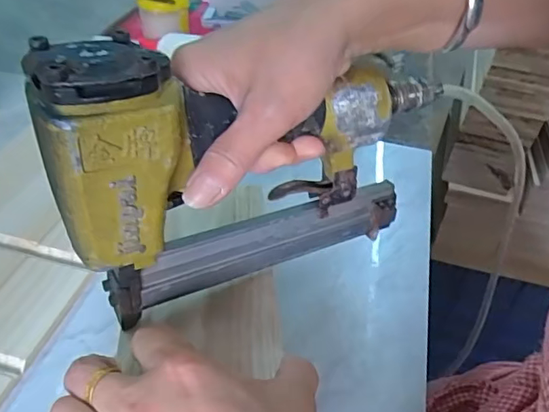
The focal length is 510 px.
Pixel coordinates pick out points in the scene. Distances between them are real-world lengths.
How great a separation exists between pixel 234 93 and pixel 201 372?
0.446 feet

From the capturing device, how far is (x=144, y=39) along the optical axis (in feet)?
2.638

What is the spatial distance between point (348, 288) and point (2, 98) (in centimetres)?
46.6

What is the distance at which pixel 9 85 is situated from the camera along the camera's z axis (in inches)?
24.09

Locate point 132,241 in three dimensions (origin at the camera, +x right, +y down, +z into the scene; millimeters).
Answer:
(-70, 17, 249)

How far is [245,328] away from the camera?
1.056 ft

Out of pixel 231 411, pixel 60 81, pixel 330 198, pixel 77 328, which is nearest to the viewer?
pixel 60 81

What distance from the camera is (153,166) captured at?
0.232m

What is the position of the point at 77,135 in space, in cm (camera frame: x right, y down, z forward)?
(-8.0, -2.8, 20.4)

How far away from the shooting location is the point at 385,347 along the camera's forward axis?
1.287 feet

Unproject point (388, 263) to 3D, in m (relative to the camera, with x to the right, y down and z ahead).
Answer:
(0.103, 0.051, 0.455)

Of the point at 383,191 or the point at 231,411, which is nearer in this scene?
the point at 231,411

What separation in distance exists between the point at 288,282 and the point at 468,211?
0.495 meters

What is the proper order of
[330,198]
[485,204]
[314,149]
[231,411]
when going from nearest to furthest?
[231,411]
[314,149]
[330,198]
[485,204]

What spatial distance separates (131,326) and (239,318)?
0.068 meters

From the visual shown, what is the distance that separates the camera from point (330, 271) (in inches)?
17.18

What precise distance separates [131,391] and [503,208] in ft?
2.294

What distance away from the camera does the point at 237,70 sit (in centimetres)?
24.7

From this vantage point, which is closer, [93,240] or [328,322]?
[93,240]

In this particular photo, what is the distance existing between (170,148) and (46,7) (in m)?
0.785

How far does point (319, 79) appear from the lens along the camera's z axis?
24.7 centimetres

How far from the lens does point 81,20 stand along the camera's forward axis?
0.862 m
